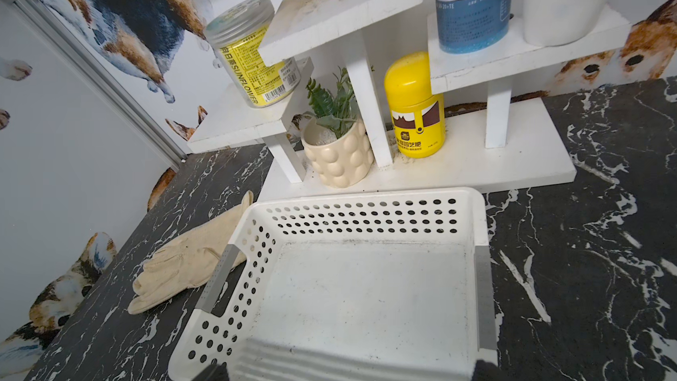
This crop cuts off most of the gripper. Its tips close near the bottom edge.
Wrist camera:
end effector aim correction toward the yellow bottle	right by 8.1 centimetres / up by 5.6 centimetres
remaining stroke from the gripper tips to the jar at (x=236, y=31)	28.5 centimetres
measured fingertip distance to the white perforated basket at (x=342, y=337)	22.7 centimetres
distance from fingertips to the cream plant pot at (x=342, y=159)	32.2 centimetres
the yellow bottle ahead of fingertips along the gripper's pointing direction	30.8 centimetres
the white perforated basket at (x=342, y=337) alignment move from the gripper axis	left by 1.2 centimetres / down by 16.0 centimetres
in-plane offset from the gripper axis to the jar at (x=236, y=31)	left by 12.8 centimetres / up by 13.2 centimetres
